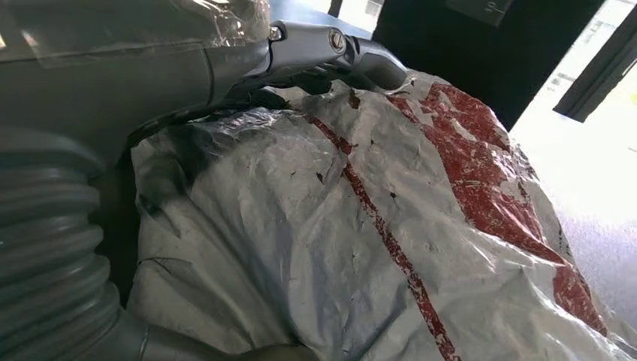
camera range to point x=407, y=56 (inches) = 10.7
